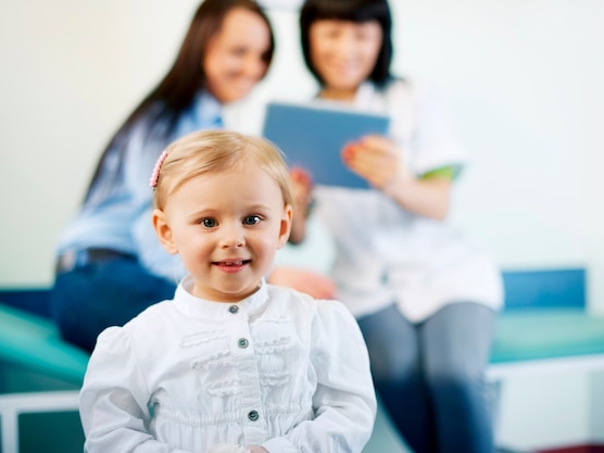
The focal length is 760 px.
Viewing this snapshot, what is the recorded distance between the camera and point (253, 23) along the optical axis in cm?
143

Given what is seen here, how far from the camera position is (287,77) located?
1512 mm

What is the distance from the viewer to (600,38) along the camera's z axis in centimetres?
162

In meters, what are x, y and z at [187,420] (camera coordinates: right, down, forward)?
(-0.12, 0.21, 0.82)

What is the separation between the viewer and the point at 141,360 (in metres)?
0.82

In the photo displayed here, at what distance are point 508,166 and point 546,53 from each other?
0.26 m

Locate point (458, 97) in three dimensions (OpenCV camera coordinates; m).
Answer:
(0.34, -0.28, 1.63)

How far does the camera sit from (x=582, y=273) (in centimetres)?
171

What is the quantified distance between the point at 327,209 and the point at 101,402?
77cm

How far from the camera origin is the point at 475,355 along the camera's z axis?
1.32m

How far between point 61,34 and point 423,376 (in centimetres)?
90

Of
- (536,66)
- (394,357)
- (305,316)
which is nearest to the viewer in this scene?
(305,316)

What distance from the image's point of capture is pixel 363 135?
1370 mm

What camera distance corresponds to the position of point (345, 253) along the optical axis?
1.52m

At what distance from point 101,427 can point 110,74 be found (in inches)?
31.9

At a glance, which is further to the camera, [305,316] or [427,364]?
[427,364]

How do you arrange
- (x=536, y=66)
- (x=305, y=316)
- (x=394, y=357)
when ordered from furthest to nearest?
(x=536, y=66) > (x=394, y=357) > (x=305, y=316)

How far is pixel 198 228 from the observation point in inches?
32.2

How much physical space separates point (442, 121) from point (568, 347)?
516 millimetres

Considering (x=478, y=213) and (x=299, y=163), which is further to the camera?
(x=478, y=213)

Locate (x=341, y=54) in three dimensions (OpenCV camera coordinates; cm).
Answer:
(8, -34, 148)

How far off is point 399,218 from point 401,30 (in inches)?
15.3
